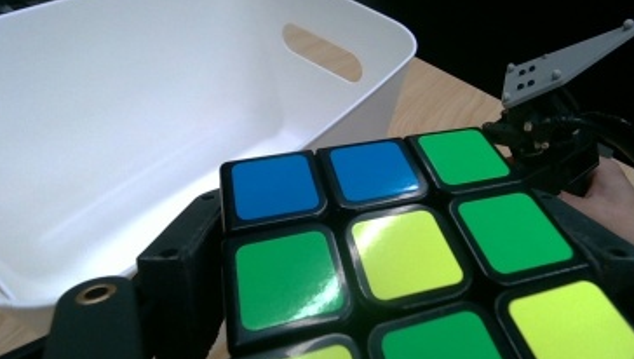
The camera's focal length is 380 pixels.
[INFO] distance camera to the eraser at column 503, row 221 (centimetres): not found
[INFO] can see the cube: 1
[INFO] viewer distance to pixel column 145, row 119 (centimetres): 31.1
